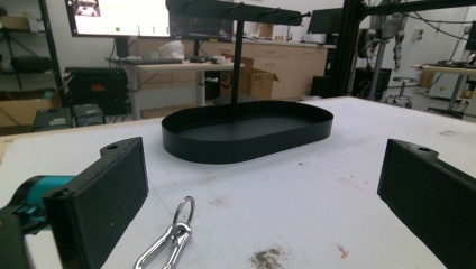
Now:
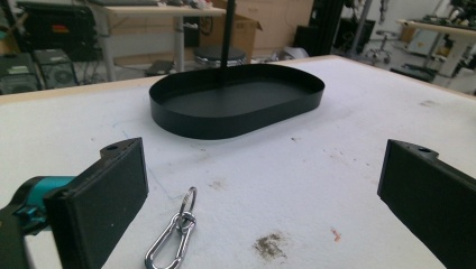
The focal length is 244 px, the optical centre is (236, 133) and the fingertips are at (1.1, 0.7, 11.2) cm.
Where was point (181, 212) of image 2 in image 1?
[175, 221]
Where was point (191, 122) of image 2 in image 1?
[198, 147]
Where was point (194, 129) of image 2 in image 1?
[201, 153]
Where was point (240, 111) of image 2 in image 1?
[247, 136]
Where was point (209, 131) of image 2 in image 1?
[216, 155]
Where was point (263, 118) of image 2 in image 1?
[270, 145]
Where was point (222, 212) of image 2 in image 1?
[221, 227]
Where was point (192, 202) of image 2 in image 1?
[190, 214]
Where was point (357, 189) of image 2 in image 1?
[368, 210]
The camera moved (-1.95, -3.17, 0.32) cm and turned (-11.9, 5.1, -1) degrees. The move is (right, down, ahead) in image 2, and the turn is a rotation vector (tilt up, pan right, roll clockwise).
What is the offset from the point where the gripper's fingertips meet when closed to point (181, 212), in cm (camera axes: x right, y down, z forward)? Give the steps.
Same point in image 1: (175, 221)
Lens distortion: small
With the camera's turn undone = (175, 221) rotated by (11.9, -5.1, 1) degrees = (154, 167)
Parallax in y = 167 − 212 = -45 px
Pixels from centre = 167 − 133 = 34 px
Depth = (focal length × move down − pixels from centre × move ahead) / parallax = (244 × (-3.17) − 34 × 0.32) / (-45) = (-773.48 − 10.88) / (-45) = -784.36 / (-45) = 17.4 cm
Right of the camera = (x − centre x) × depth / focal length = (181 − 236) × 17.4 / 244 = -3.9 cm
Down from the camera = (y − centre y) × depth / focal length = (212 − 133) × 17.4 / 244 = 5.6 cm
From the fingertips = (right, down, depth) − fingertips = (-3.9, 5.6, 17.4) − (1.1, 0.7, 11.2) = (-5.0, 4.9, 6.2) cm
Would the fingertips close on that exact spot? no
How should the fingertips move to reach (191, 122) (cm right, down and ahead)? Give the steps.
Same point in image 1: (198, 147)
Lens distortion: small
With the camera's turn undone = (198, 147) rotated by (11.9, -5.1, 1) degrees = (175, 95)
Parallax in y = 95 − 122 = -27 px
Pixels from centre = 95 − 133 = -38 px
Depth = (focal length × move down − pixels from centre × move ahead) / parallax = (244 × (-3.17) − (-38) × 0.32) / (-27) = (-773.48 − (-12.16)) / (-27) = -761.32 / (-27) = 28.2 cm
Right of the camera = (x − centre x) × depth / focal length = (191 − 236) × 28.2 / 244 = -5.2 cm
Down from the camera = (y − centre y) × depth / focal length = (122 − 133) × 28.2 / 244 = -1.3 cm
From the fingertips = (right, down, depth) − fingertips = (-5.2, -1.3, 28.2) − (1.1, 0.7, 11.2) = (-6.3, -2.0, 17.0) cm
Would the fingertips close on that exact spot? no
